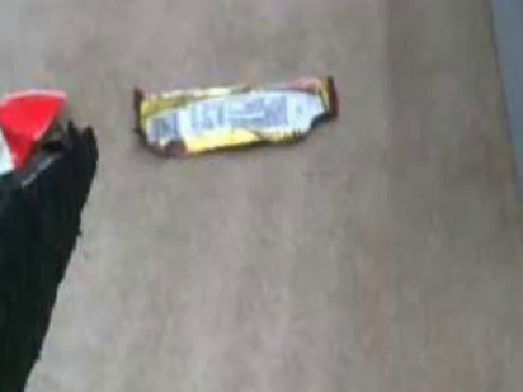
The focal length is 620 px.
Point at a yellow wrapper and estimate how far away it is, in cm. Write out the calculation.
Pixel: (182, 123)
Edge pixels: (136, 124), (337, 111)
Size in the image = sqrt((337 - 136)**2 + (124 - 111)**2) = 201 px
True size ~ 20.4 cm
Distance from the camera = focal length * true size / size in the image = 620 * 20.4 / 201 = 62.9 cm
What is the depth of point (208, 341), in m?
0.497
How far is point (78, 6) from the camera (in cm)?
73.6
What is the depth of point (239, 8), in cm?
73.2
